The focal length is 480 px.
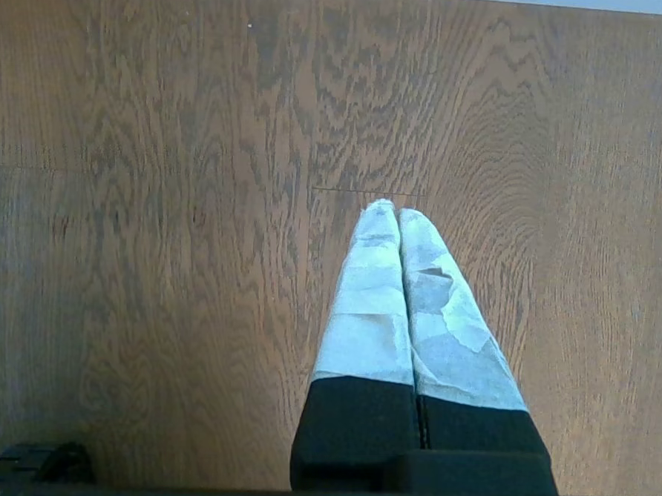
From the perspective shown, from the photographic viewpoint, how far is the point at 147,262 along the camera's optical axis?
21.75 inches

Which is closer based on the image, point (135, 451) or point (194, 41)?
point (194, 41)

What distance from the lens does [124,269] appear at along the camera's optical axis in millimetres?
554

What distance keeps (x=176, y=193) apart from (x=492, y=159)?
14.01 inches

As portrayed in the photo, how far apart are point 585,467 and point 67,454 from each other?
61.4 cm

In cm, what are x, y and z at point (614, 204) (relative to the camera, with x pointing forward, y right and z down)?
(52.9, 32.2, -4.9)

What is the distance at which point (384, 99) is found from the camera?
0.52 meters

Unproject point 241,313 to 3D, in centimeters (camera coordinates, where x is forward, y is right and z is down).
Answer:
(55.5, -10.3, 7.6)

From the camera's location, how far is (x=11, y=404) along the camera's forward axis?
0.58 metres

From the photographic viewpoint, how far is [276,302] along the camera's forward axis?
55.2 cm

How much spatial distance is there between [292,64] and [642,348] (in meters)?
0.52

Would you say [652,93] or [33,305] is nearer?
[652,93]

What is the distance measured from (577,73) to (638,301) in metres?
0.27

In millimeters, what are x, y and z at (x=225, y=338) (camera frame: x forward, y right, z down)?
(559, -122, 105)

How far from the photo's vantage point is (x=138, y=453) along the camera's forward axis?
580 millimetres

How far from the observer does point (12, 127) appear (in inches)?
21.30

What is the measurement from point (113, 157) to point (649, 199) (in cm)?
60.7

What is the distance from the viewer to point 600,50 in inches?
20.05

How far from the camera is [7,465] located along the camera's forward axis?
1.742ft

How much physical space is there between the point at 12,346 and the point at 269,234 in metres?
0.33
